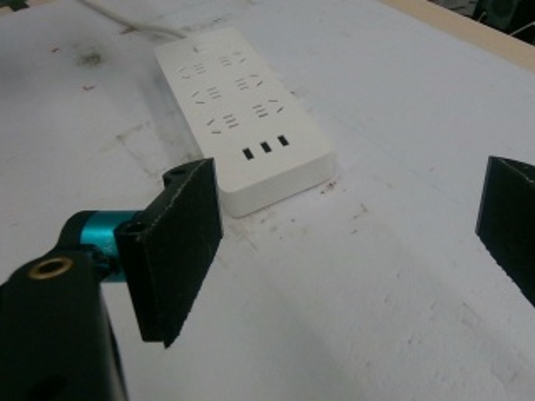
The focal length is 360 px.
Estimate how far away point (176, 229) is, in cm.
8.6
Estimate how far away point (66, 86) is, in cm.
36.6
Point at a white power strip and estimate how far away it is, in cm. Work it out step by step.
Pixel: (254, 131)
Endpoints: (194, 134), (287, 93)
Span in the image = √((287 - 194)² + (134 - 93)²) = 102 px
True span ≈ 8.4 cm
Distance from the camera = focal length × true span / span in the image = 360 × 8.4 / 102 = 29.6 cm
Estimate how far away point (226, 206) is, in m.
0.253
